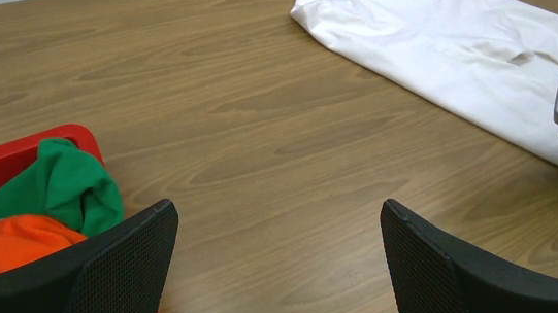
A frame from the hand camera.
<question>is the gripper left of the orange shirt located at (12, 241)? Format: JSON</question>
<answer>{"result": false}</answer>
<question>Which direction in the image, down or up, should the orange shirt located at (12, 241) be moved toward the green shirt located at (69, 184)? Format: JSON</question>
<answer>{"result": "up"}</answer>
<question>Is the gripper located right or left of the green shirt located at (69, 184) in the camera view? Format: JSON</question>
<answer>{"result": "right"}</answer>
